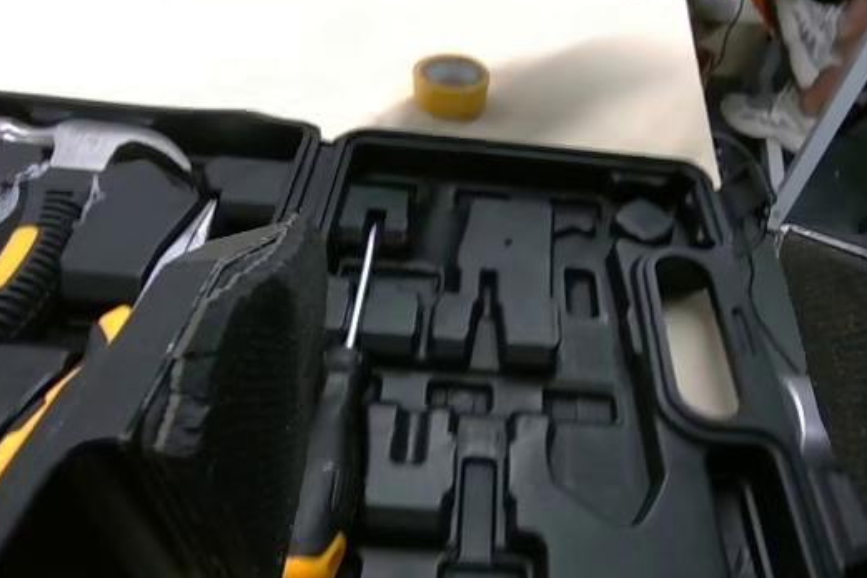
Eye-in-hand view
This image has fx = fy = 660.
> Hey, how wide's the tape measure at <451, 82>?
4.3 cm
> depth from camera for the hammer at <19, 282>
22.9 cm
